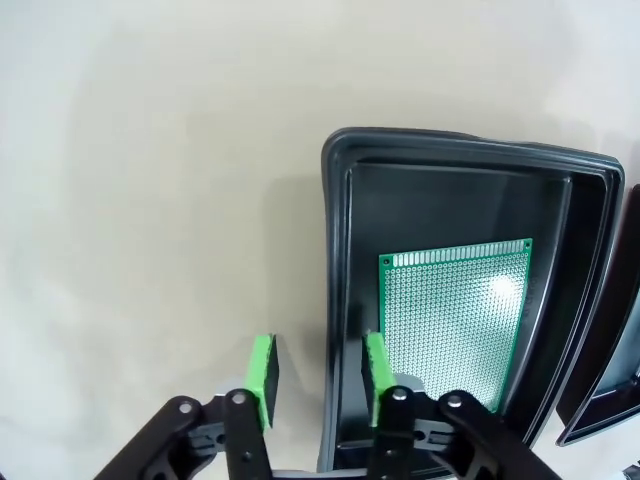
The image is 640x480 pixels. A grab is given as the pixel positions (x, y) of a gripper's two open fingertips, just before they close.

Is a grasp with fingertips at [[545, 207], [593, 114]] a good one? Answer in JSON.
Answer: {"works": true}

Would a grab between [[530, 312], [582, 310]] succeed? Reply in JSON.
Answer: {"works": true}

